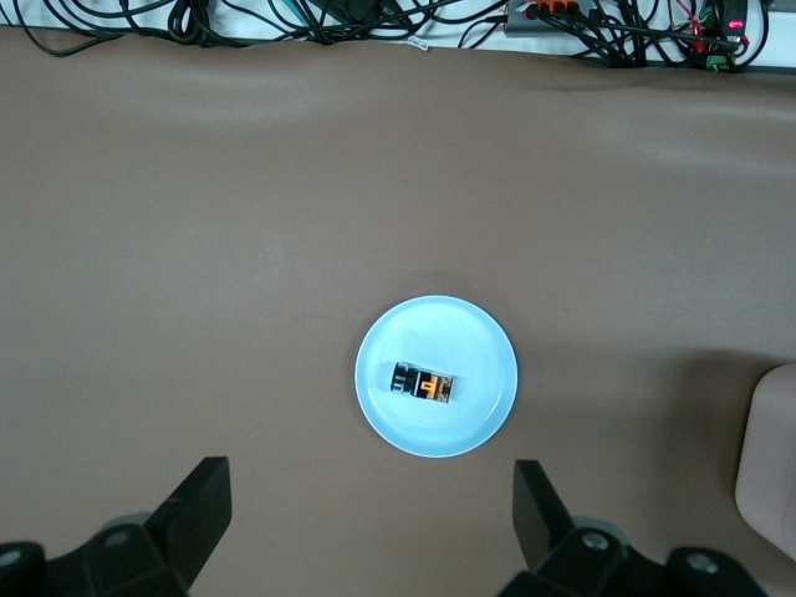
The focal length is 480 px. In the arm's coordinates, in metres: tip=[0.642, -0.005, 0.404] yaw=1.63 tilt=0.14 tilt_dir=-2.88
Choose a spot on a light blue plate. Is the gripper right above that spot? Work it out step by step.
Light blue plate: at (440, 335)
Going straight down, the gripper lands at: (404, 376)
Gap right in the image ≈ 0.044 m
Gap up in the image ≈ 0.045 m
Image right, in the arm's axes = (cos(yaw), sin(yaw)) = (cos(1.63), sin(1.63)) = (-0.059, 0.998)
Image up, in the arm's axes = (-sin(yaw), cos(yaw)) = (-0.998, -0.059)
Move = gap right * image right + gap up * image up = 0.044 * (-0.059, 0.998) + 0.045 * (-0.998, -0.059) = (-0.048, 0.041) m
New position = tip + move = (0.642, -0.005) + (-0.048, 0.041) = (0.594, 0.036) m
Distance to move = sqrt((-0.048)^2 + 0.041^2) = 0.063 m
Lined up (within 0.02 m)? 0.063 >= 0.02, so no
